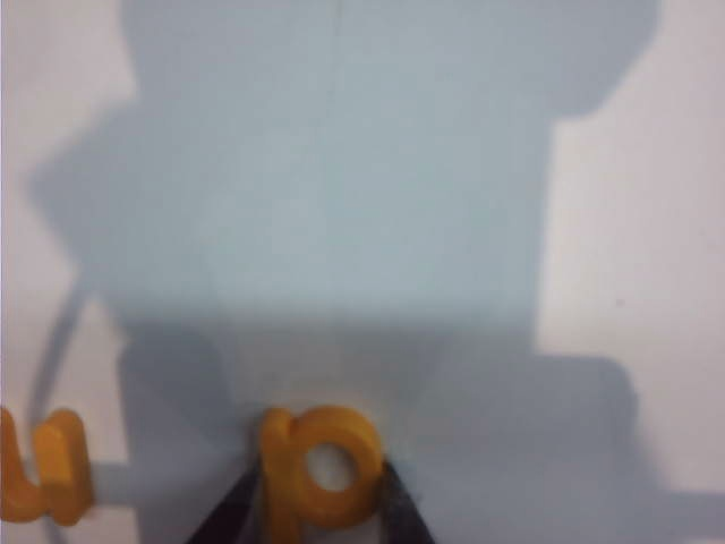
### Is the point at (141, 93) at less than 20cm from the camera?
Yes

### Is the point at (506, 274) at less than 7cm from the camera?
No

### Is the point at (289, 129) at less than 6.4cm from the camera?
No

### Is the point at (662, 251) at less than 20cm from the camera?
Yes

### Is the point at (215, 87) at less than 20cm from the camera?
Yes

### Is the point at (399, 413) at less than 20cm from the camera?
Yes

